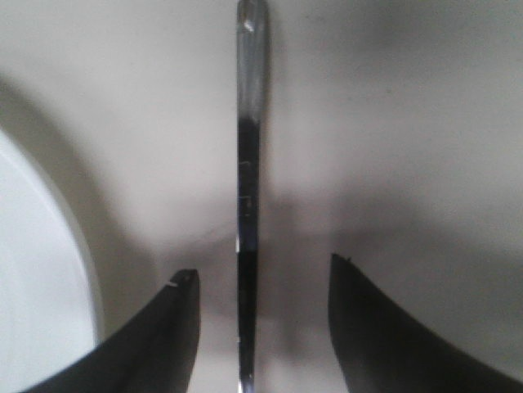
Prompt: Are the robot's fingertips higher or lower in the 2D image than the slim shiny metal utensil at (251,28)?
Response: In the 2D image, the robot's fingertips appear lower than the slim shiny metal utensil at (251,28).

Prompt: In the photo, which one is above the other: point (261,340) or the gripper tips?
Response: The gripper tips appear above point (261,340) in the photo.

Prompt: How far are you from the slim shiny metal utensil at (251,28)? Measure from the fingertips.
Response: The gap from the gripper tips to the slim shiny metal utensil at (251,28) is around 8.3 cm.

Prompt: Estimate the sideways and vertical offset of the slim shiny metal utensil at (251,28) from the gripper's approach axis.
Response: The in-plane displacement from the gripper axis to the slim shiny metal utensil at (251,28) amounts to 0.6 cm left and 7.3 cm up.

